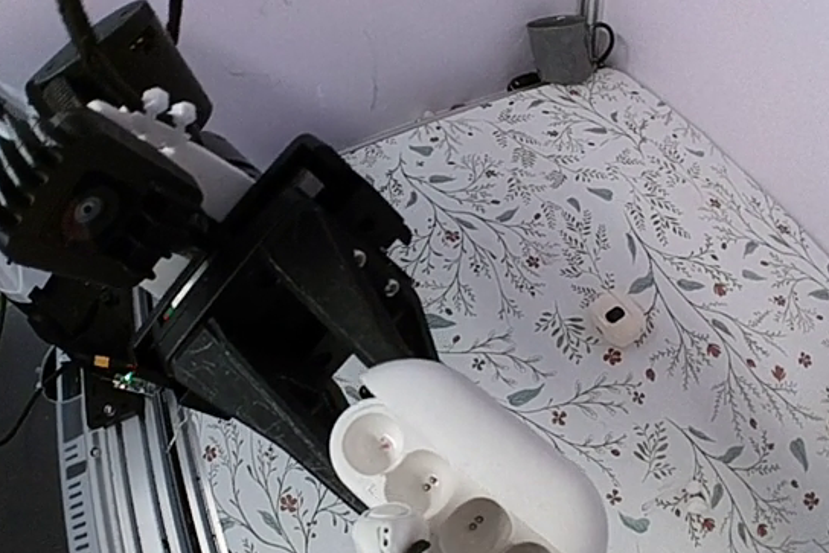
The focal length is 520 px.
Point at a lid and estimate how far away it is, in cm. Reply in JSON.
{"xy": [428, 396], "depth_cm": 10.4}
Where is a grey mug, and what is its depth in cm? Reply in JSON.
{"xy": [563, 40], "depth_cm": 62.4}
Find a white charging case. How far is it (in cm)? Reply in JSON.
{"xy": [520, 488], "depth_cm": 9.1}
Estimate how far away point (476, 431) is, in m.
0.098
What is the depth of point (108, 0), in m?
0.442
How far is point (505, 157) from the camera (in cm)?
60.1
